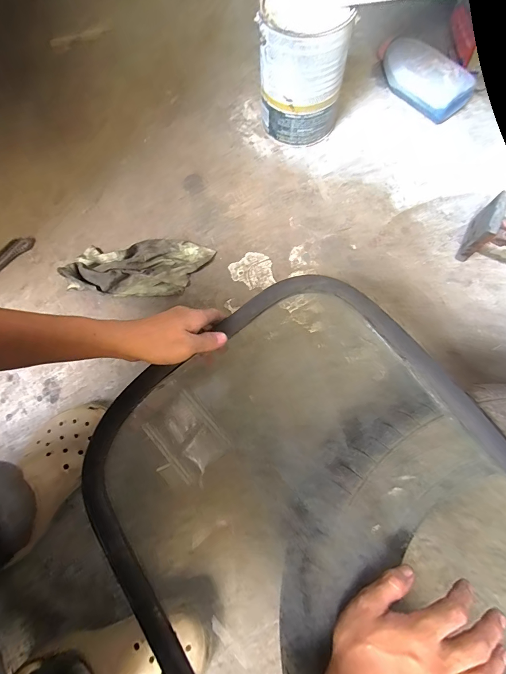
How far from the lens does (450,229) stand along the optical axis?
62.8 centimetres

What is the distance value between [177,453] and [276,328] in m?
0.265

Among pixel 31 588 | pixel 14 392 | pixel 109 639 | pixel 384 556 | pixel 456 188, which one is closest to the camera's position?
pixel 384 556

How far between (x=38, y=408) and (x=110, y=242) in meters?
0.337

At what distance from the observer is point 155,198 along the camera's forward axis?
0.678 metres

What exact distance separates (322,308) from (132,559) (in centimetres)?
45.3

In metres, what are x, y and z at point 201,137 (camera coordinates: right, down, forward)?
(-0.119, -0.457, 0.733)

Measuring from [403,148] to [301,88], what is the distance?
26.4 centimetres

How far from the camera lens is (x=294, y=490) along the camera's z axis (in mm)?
331

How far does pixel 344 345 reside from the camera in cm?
55.8

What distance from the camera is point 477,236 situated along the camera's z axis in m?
0.551

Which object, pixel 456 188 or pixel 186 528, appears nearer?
pixel 186 528

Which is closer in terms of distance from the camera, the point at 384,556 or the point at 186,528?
the point at 384,556

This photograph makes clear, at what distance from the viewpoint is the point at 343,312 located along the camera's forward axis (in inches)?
22.88

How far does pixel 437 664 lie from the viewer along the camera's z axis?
0.249 metres

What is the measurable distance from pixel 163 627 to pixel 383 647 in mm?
190

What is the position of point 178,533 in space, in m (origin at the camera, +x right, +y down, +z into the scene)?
(-0.111, 0.293, 0.476)

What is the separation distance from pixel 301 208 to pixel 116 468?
22.88 inches

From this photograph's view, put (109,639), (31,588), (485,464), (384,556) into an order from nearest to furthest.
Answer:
(384,556), (485,464), (109,639), (31,588)

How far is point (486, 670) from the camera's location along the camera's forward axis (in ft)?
0.835

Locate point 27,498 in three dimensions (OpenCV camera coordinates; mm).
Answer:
(-258, 185, 367)

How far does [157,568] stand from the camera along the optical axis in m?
0.459
